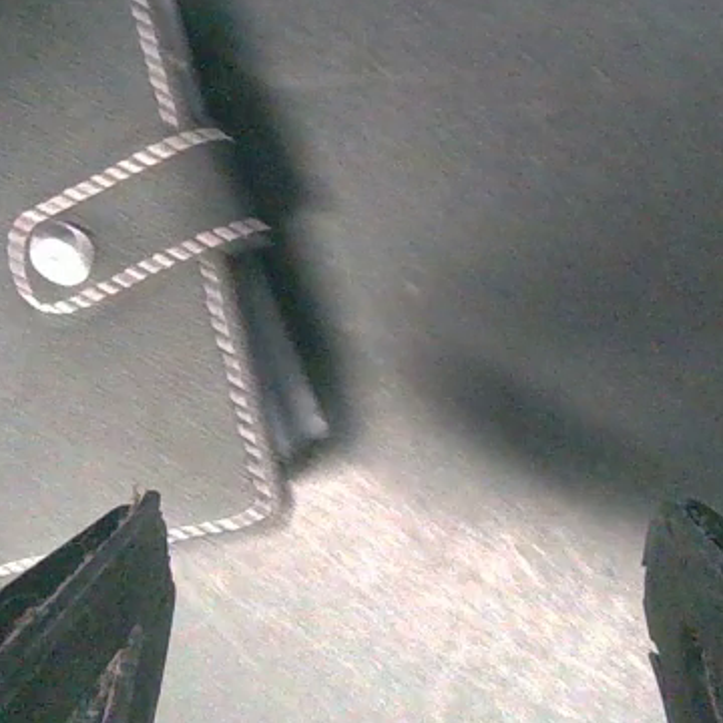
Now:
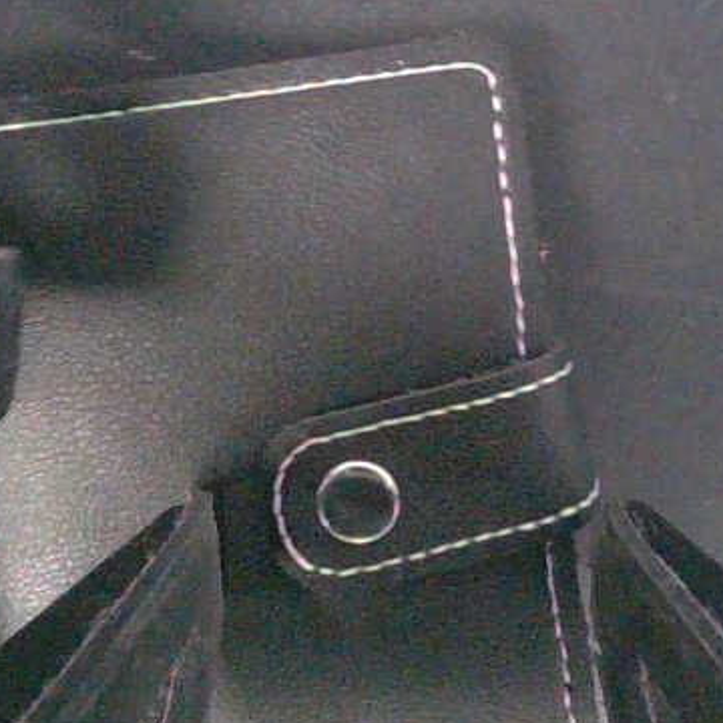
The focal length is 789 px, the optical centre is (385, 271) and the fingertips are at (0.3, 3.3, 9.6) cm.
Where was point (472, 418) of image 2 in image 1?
[133, 183]
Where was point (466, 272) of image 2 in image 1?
[122, 82]
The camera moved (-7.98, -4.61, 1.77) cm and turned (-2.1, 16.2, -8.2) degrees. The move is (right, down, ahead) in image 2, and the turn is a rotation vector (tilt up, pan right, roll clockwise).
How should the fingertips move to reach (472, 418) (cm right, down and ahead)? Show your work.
Same point in image 1: (133, 183)
Lens distortion: small
With the camera's turn undone = (133, 183) rotated by (2.1, -16.2, 8.2) degrees = (-126, 80)
Shift in x = -126 - 472 = -598 px
Pixels from centre = -126 - 385 = -511 px
Depth = (focal length * move right - pixels from centre * move ahead) / shift = (789 * (-7.98) - (-511) * 1.77) / (-598) = (-6296.22 - (-904.47)) / (-598) = -5391.75 / (-598) = 9.0 cm
Right of the camera = (x - centre x) * depth / focal length = (472 - 385) * 9.0 / 789 = 1.0 cm
Down from the camera = (y - centre y) * depth / focal length = (418 - 271) * 9.0 / 789 = 1.7 cm
Offset = (right, down, depth) - fingertips = (1.0, 1.7, 9.0) - (0.3, 3.3, 9.6) = (0.7, -1.6, -0.6) cm
Would closing now pinch that exact spot? maybe
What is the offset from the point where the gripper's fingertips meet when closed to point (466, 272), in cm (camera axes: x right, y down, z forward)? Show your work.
Same point in image 1: (122, 82)
Lens distortion: small
With the camera's turn undone = (122, 82) rotated by (2.1, -16.2, 8.2) degrees = (-125, -38)
Shift in x = -125 - 466 = -591 px
Pixels from centre = -125 - 385 = -510 px
Depth = (focal length * move right - pixels from centre * move ahead) / shift = (789 * (-7.98) - (-510) * 1.77) / (-591) = (-6296.22 - (-902.7)) / (-591) = -5393.52 / (-591) = 9.1 cm
Right of the camera = (x - centre x) * depth / focal length = (466 - 385) * 9.1 / 789 = 0.9 cm
Down from the camera = (y - centre y) * depth / focal length = (272 - 271) * 9.1 / 789 = 0.0 cm
Offset = (right, down, depth) - fingertips = (0.9, 0.0, 9.1) - (0.3, 3.3, 9.6) = (0.6, -3.3, -0.5) cm
Would closing now pinch that exact spot? no
